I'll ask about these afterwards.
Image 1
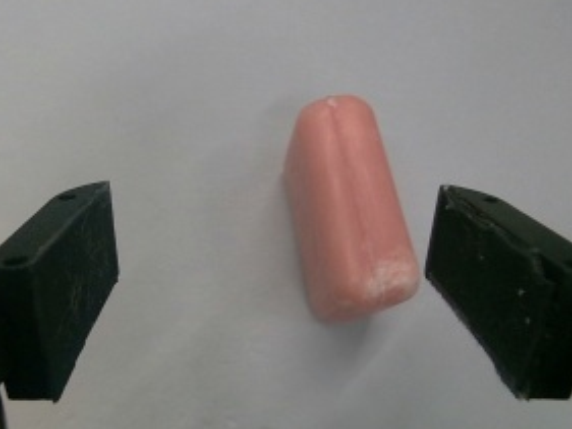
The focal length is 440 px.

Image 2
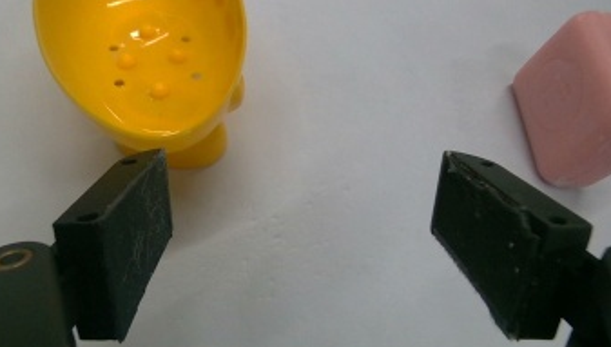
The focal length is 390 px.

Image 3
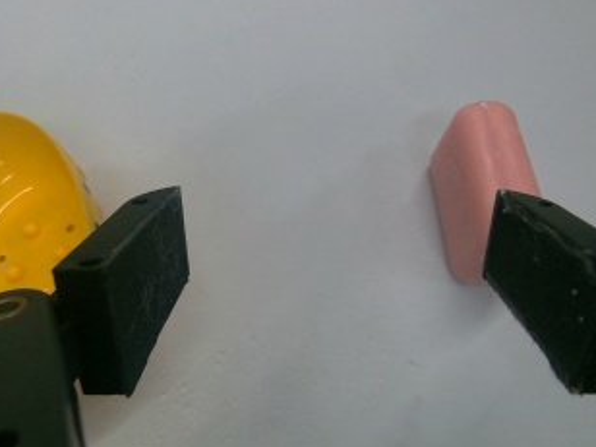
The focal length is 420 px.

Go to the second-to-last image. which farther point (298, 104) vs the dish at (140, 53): point (298, 104)
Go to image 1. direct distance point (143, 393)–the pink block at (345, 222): 0.105 meters
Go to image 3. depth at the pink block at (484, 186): 0.180 meters
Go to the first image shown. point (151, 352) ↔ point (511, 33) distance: 0.249 meters
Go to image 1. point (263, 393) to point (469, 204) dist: 0.117 meters
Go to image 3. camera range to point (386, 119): 0.259 meters
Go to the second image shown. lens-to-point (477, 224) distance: 0.092 meters
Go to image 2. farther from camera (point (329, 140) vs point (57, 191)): point (329, 140)
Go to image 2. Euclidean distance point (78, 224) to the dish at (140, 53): 0.123 meters
